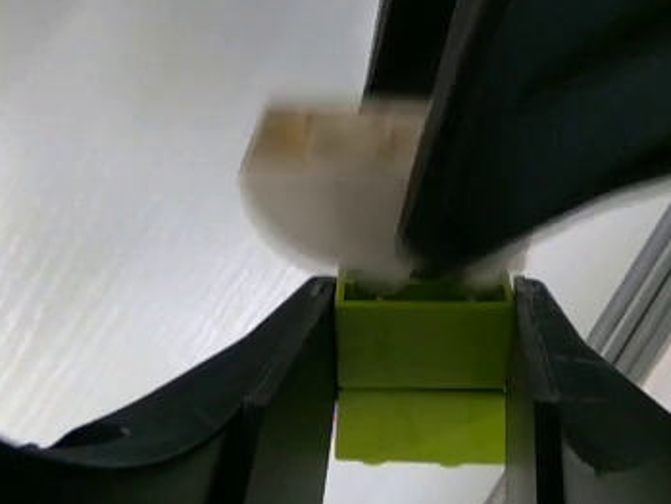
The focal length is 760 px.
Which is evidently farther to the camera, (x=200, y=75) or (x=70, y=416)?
(x=70, y=416)

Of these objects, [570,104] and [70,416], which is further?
[70,416]

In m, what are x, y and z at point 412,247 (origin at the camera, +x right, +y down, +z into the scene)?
(0.012, -0.001, 0.117)

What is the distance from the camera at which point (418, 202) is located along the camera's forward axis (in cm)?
11.0

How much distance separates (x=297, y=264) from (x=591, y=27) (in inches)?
7.89

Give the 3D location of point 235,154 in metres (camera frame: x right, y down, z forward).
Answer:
(-0.033, -0.033, 0.260)

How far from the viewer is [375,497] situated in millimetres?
329

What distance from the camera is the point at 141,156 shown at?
250mm

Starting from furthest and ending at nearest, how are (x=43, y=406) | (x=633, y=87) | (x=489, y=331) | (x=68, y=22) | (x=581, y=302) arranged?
(x=581, y=302), (x=43, y=406), (x=68, y=22), (x=489, y=331), (x=633, y=87)

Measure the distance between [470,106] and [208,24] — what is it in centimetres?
16.7

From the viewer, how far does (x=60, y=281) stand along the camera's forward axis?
0.834 ft

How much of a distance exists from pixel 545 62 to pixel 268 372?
53 mm

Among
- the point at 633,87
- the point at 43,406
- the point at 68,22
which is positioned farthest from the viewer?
the point at 43,406

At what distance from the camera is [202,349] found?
0.28 metres

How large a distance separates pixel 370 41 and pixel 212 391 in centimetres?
19.5

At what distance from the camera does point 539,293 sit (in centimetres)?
13.0

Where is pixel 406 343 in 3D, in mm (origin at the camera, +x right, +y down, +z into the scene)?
(13, 16, 135)

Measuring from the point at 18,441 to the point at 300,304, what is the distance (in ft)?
0.60

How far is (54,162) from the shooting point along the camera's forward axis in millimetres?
242

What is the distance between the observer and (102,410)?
0.27 metres

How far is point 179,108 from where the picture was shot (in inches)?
9.82

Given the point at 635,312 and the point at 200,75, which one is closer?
the point at 200,75

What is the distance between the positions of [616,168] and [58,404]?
0.22m
